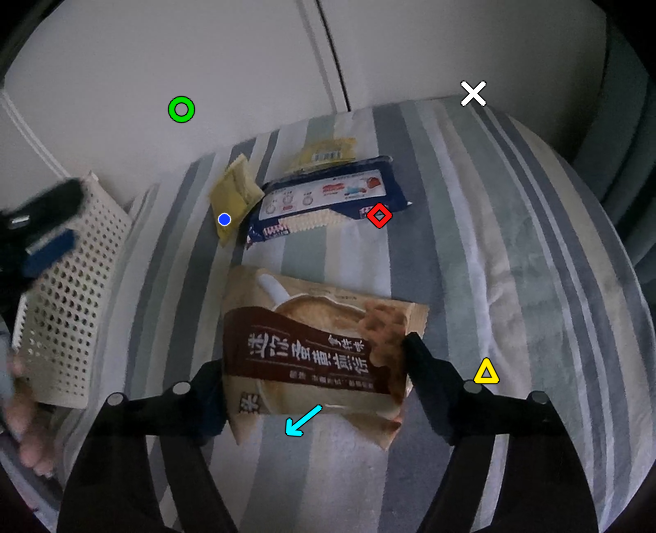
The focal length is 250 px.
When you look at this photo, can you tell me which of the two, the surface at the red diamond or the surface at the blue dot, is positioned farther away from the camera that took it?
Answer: The surface at the blue dot.
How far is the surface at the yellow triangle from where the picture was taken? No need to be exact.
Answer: Around 4 inches.
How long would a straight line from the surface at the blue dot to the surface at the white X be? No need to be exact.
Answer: Around 11 inches.
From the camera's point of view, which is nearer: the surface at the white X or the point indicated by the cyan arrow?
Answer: The point indicated by the cyan arrow.
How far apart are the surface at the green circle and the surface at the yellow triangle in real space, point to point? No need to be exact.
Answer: Around 13 inches.
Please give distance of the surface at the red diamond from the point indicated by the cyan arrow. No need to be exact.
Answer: Around 5 inches.
